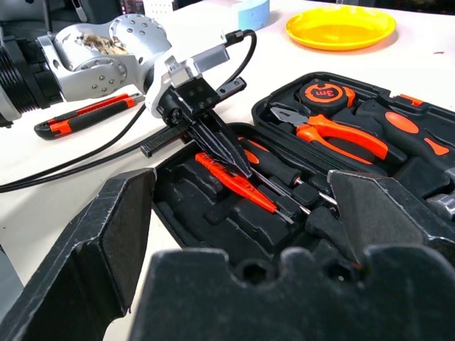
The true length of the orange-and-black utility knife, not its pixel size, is 14.5 cm.
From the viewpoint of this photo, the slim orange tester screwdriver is 25.3 cm away.
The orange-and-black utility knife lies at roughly 38.2 cm from the camera.
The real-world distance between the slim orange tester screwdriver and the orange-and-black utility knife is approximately 25.5 cm.
